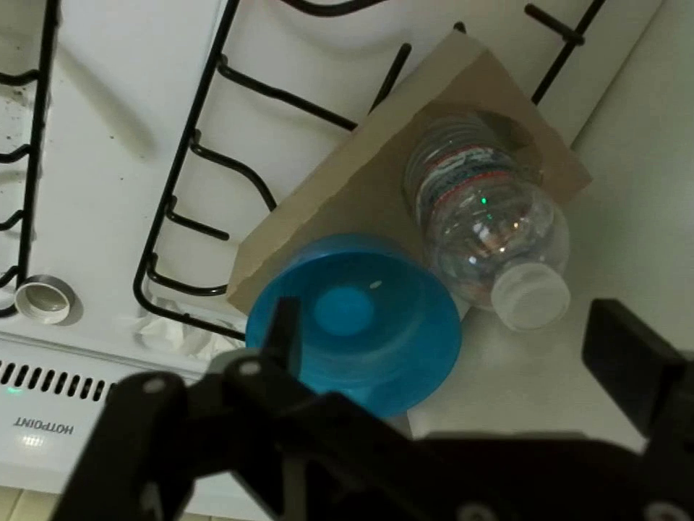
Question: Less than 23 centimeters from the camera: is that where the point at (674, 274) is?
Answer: nope

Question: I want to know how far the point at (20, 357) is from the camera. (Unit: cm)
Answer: Maybe 47.2 centimeters.

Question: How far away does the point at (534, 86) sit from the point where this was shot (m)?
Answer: 0.402 meters, roughly.

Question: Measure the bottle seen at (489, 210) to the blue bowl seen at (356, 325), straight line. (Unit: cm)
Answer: Looks like 13.4 centimeters.

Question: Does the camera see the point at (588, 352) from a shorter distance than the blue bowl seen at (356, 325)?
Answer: yep

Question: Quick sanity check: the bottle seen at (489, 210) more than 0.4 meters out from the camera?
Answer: nope

